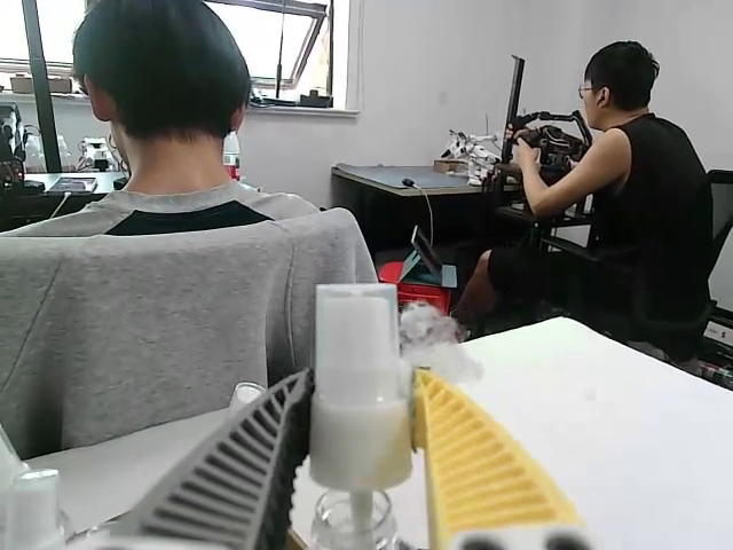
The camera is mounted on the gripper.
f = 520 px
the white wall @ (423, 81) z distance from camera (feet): 8.2
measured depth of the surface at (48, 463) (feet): 1.4
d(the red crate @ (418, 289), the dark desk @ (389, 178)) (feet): 1.9
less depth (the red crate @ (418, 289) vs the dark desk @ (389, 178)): red crate
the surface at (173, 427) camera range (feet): 1.6
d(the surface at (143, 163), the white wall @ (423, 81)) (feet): 7.0
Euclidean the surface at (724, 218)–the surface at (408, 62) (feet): 4.9
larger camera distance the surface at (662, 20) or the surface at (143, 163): surface at (662, 20)
